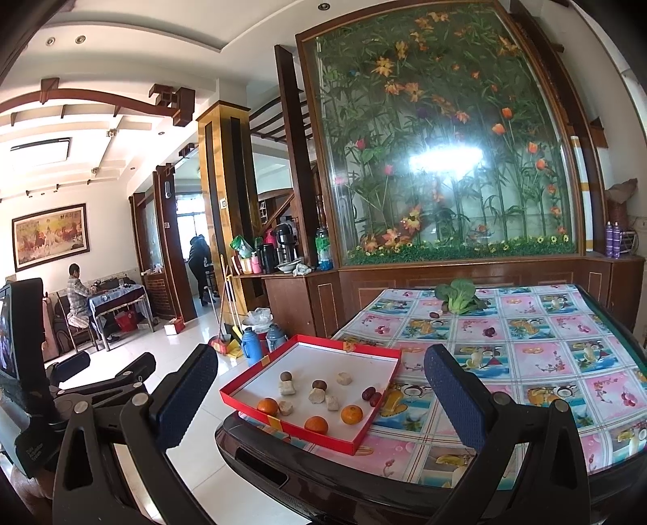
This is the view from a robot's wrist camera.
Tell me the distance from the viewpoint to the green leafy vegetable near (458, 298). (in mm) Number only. 595
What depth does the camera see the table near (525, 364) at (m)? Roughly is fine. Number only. 0.32
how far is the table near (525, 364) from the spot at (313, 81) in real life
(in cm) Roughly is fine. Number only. 203
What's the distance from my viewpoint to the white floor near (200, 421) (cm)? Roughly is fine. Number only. 120
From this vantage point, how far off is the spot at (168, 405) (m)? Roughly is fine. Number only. 0.06
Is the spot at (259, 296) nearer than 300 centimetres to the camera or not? Yes.
